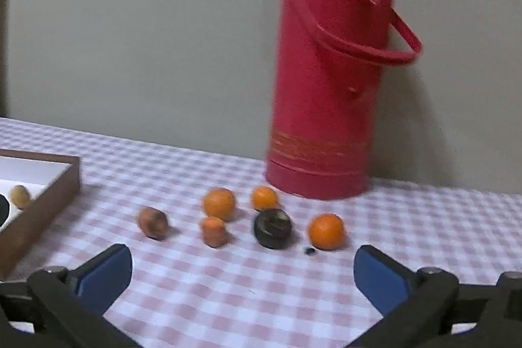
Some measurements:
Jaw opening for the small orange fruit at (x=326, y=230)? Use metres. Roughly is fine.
About 0.04 m across.
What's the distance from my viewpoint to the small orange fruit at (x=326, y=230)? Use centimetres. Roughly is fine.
That's 37 cm.
